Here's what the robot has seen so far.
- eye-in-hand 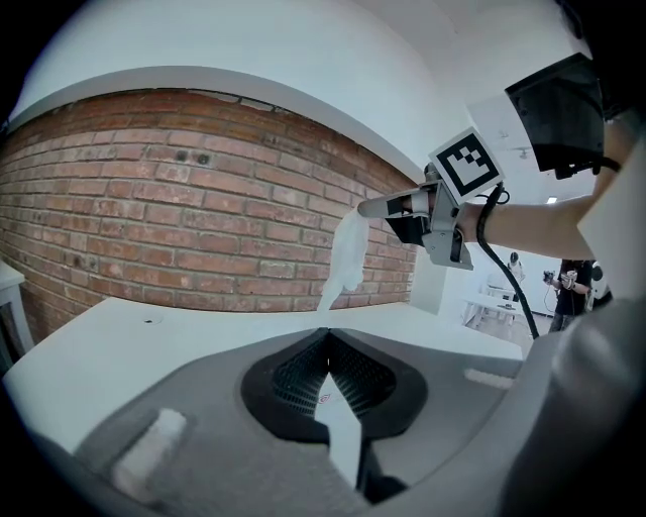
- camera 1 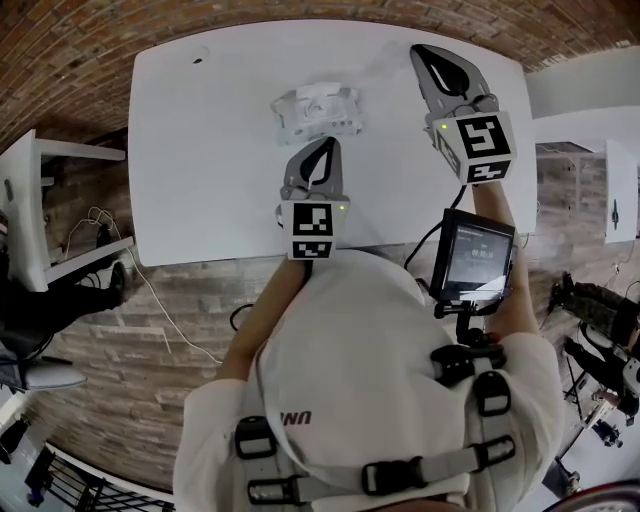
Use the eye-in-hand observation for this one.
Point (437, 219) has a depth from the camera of 0.14 m.
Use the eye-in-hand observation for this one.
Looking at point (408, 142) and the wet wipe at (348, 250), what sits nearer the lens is the wet wipe at (348, 250).
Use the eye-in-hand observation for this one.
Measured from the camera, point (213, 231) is 0.36 m away.
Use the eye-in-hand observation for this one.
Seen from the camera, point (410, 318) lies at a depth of 0.57 m.
